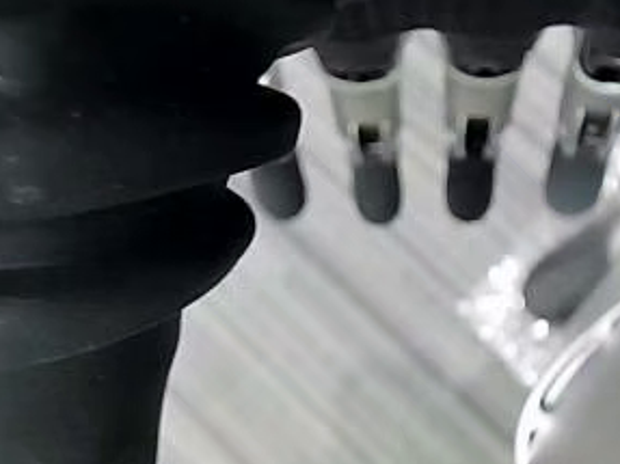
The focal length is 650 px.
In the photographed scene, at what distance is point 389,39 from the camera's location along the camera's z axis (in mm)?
117

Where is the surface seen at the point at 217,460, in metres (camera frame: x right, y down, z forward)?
(-0.090, 0.226, 0.641)

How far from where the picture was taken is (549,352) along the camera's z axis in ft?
1.828

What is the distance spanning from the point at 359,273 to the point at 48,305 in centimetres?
55.0

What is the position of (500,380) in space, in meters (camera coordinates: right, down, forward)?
(0.171, 0.135, 0.566)

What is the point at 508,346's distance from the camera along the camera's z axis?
22.32 inches

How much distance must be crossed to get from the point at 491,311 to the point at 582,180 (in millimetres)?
433

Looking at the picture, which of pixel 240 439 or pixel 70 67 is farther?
pixel 240 439

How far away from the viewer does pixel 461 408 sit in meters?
0.574

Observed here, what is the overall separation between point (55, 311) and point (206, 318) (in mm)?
594

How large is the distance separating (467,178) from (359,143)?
1.36 inches

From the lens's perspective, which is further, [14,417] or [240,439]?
[240,439]

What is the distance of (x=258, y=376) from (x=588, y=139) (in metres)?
0.523

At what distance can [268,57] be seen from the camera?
6.7cm

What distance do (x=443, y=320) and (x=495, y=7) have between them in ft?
1.654

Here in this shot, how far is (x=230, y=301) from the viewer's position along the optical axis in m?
0.635

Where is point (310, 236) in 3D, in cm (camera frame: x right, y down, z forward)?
(0.1, 0.5, 61.4)

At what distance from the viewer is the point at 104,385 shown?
65mm

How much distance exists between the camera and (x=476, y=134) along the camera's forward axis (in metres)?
0.159

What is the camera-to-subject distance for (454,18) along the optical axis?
0.342 feet

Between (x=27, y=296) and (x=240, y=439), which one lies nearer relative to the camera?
(x=27, y=296)
